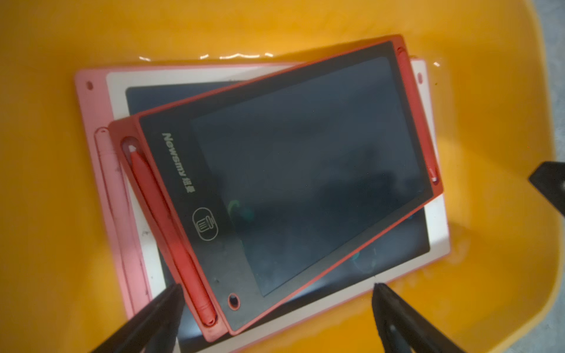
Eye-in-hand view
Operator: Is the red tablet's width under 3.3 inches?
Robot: no
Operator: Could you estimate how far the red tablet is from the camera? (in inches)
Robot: 5.4 inches
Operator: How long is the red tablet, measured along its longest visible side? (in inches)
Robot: 9.3 inches
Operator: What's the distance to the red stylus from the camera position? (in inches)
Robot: 4.6 inches
